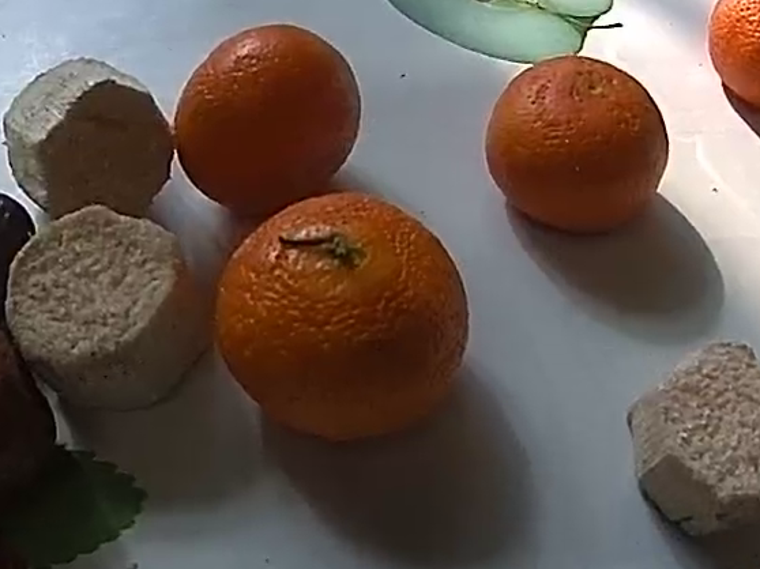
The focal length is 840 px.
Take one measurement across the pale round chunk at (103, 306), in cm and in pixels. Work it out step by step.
Real span ≈ 3.2 cm
Edge pixels: (56, 219), (155, 402)
Apparent span = √((155 − 56)² + (402 − 219)²) = 208 px
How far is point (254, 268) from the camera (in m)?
0.11
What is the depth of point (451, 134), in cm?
16.4
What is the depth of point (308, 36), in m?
0.14
